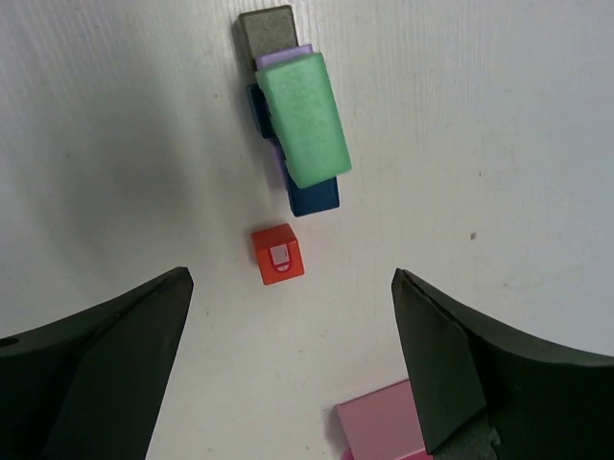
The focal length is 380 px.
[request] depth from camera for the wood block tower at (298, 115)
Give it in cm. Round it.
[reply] 18 centimeters
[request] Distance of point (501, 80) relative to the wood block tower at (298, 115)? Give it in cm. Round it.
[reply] 19 centimeters
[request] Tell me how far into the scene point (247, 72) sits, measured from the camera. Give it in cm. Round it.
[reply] 23 centimeters
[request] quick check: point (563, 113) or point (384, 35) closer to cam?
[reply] point (384, 35)
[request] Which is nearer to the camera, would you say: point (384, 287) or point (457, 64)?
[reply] point (457, 64)
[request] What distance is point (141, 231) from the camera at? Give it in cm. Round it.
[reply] 26 centimeters
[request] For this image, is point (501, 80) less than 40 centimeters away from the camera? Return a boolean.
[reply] true
